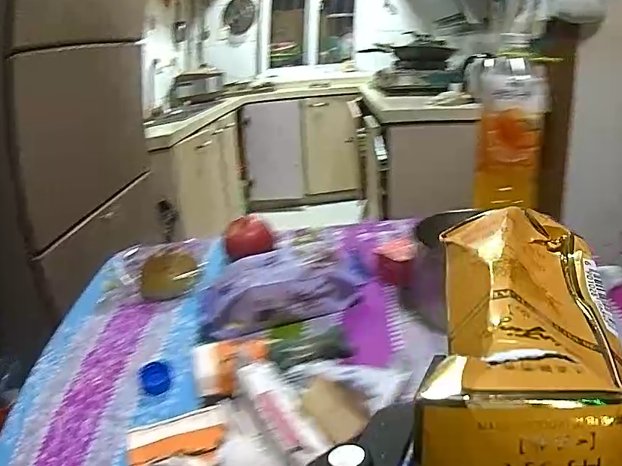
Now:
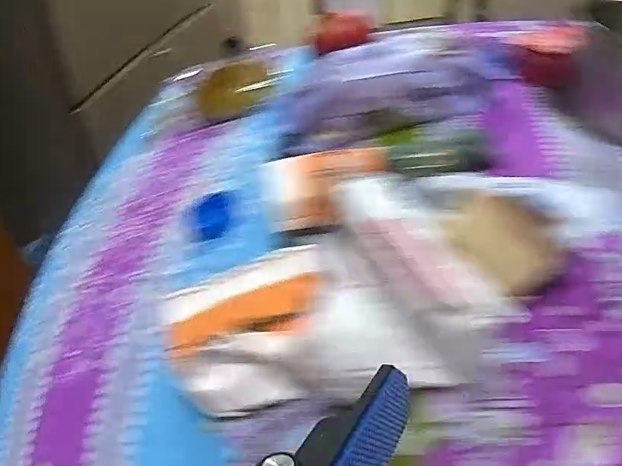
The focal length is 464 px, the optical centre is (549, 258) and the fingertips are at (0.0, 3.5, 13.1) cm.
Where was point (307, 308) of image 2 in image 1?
[222, 446]
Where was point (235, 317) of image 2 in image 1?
[175, 447]
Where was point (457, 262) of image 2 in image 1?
[308, 422]
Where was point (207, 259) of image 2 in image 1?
[155, 408]
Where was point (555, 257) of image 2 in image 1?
[371, 420]
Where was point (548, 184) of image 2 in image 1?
[373, 371]
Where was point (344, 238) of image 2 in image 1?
[243, 403]
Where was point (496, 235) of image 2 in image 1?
[332, 405]
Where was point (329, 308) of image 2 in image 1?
[235, 446]
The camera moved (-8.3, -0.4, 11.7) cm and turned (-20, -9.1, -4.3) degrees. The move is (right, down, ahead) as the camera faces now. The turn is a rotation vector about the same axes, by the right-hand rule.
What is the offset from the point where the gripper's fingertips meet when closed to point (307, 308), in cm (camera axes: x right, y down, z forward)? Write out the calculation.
In image 1: (222, 446)
Lens distortion: too large to triangulate
Depth ≈ 19.0 cm
Right of the camera ≈ -11.1 cm
Down from the camera ≈ 2.3 cm
Offset = (right, down, depth) − fingertips = (-11.1, 2.3, 19.0) − (0.0, 3.5, 13.1) = (-11.1, -1.2, 5.9) cm
Is that point where the fingertips would close? no
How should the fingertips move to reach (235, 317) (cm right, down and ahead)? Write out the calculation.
In image 1: (175, 447)
Lens distortion: too large to triangulate
Depth ≈ 18.8 cm
Right of the camera ≈ -15.5 cm
Down from the camera ≈ 2.9 cm
Offset = (right, down, depth) − fingertips = (-15.5, 2.9, 18.8) − (0.0, 3.5, 13.1) = (-15.5, -0.6, 5.7) cm
Is that point where the fingertips would close? no
